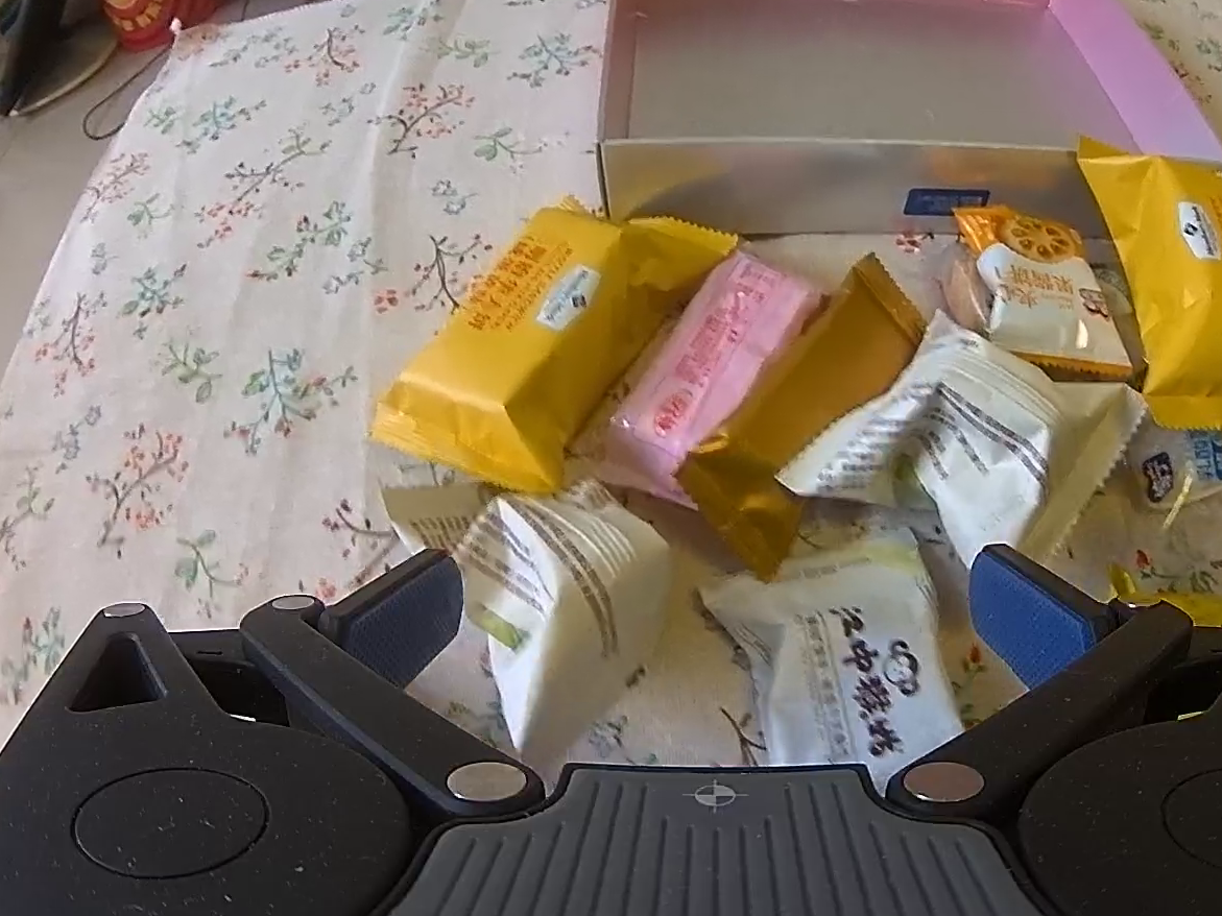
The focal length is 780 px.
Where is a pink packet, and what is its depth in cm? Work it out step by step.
Pixel: (747, 308)
Opposite edges: (635, 486), (773, 268)
Size in the image = √((773 - 635)² + (486 - 268)²) = 258 px
Real size ≈ 8.2 cm
Depth = focal length × real size / size in the image = 780 × 8.2 / 258 = 24.8 cm
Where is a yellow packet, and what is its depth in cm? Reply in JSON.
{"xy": [493, 402], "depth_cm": 21.0}
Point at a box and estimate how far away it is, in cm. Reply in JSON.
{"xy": [799, 77], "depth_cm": 34.8}
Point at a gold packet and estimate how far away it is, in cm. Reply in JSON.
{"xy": [858, 345], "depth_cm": 23.9}
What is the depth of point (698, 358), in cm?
23.2
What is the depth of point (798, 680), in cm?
18.6
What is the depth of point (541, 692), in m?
0.157
